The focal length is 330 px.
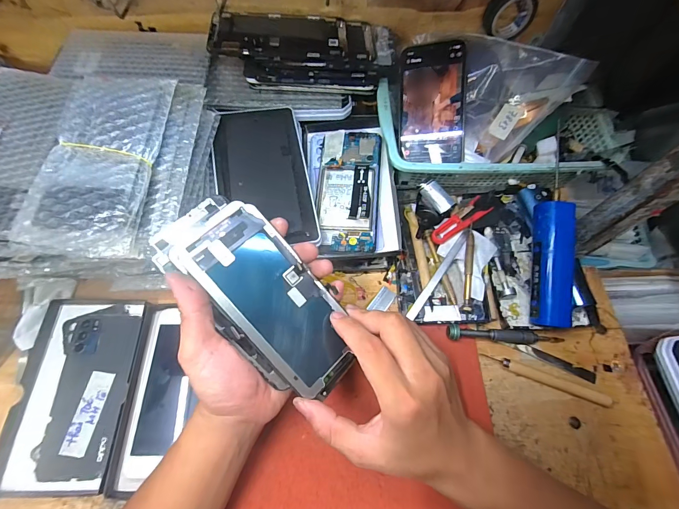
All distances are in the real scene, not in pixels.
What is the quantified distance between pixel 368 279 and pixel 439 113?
0.693ft

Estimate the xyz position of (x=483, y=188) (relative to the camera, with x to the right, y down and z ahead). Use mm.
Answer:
(183, -83, 425)

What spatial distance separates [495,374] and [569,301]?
106 mm

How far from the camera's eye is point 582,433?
0.329 metres

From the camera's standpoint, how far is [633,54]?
0.561 m

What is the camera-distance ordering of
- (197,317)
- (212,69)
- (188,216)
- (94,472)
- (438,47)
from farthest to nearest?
(212,69) > (438,47) > (94,472) > (188,216) > (197,317)

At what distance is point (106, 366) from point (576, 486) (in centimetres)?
47.3

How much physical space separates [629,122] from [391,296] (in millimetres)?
593

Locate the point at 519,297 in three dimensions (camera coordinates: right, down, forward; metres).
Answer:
(0.206, 0.049, 0.383)

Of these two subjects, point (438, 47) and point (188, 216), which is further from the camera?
point (438, 47)

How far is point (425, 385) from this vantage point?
0.236 m

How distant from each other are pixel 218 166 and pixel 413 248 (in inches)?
9.43

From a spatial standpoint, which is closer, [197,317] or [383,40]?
[197,317]

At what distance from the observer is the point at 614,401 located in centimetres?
33.6

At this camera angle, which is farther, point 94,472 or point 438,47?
point 438,47

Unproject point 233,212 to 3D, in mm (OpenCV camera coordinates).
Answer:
(-85, -34, 268)

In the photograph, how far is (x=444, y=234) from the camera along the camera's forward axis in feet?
1.316

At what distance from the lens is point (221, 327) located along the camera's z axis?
10.21 inches

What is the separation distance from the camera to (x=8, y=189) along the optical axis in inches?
10.79

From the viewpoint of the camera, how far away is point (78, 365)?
0.347 m

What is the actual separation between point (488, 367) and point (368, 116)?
1.134 feet

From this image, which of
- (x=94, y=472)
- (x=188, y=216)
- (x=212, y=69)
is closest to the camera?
(x=188, y=216)

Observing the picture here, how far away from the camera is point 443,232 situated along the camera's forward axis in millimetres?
401
